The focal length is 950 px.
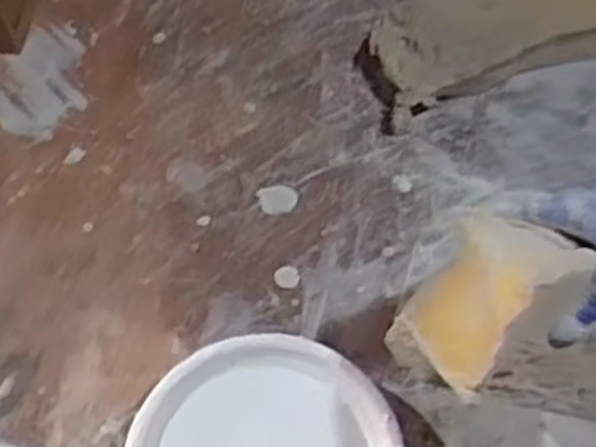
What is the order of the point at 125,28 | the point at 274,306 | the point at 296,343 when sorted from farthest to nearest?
the point at 125,28
the point at 274,306
the point at 296,343

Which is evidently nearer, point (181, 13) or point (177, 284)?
point (177, 284)

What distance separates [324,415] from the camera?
62.0cm

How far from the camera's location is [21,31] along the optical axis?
755 mm

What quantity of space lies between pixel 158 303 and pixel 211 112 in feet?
0.512

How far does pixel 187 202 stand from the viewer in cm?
72.1

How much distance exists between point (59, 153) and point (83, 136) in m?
0.026

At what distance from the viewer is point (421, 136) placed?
2.398ft

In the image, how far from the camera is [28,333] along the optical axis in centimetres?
68.1

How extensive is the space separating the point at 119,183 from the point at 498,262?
0.346m

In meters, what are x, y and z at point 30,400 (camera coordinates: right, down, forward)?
(-0.189, 0.125, 0.669)

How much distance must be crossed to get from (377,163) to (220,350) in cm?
19.8

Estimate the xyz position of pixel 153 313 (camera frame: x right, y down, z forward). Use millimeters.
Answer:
(-105, 66, 692)

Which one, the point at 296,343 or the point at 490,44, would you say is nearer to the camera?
the point at 296,343

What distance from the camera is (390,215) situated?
0.711 metres

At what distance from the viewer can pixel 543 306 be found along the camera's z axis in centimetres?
47.0

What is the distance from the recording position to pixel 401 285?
0.696 metres

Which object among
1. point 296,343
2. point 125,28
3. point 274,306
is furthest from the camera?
point 125,28

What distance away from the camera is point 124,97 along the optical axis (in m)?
0.745

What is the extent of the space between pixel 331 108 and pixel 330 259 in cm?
12.4

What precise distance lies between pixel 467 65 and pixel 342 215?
0.146 metres

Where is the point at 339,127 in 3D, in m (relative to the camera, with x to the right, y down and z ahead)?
(0.032, -0.075, 0.737)

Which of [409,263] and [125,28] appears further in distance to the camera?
[125,28]
